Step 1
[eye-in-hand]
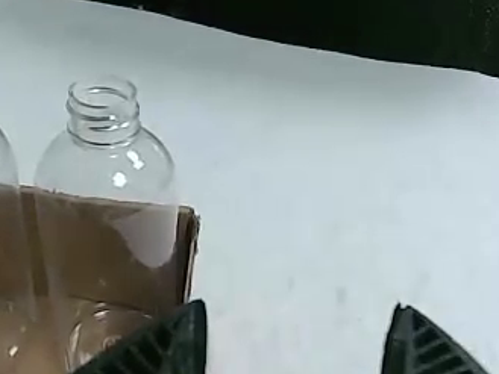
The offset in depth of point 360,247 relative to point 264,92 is -0.098 m.
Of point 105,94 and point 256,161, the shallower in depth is point 105,94.
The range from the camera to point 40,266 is 0.233 m.
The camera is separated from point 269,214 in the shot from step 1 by 0.320 m.
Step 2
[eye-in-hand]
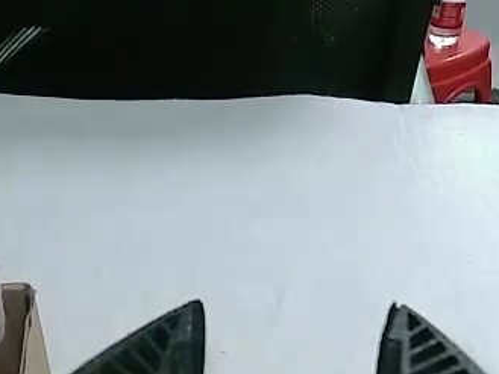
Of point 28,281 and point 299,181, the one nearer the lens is point 28,281.
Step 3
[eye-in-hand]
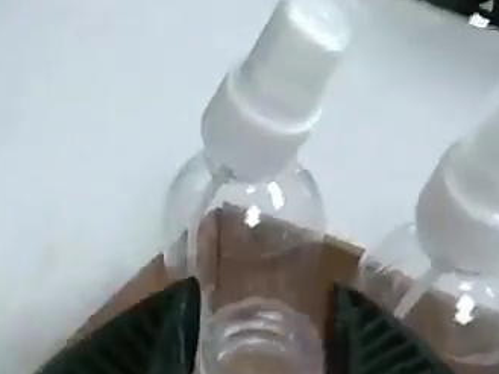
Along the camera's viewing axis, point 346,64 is 0.395 m out.
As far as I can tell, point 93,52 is 0.402 m from the camera.
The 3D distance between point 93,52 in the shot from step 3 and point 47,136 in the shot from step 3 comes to 0.085 m.
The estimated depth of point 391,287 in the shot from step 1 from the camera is 0.289 m.
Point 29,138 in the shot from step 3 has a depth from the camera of 0.336 m.
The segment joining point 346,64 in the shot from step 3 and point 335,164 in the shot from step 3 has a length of 0.094 m.
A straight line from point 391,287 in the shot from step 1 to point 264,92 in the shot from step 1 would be 0.160 m long.
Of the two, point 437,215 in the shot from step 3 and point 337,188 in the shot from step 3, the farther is point 337,188 in the shot from step 3.
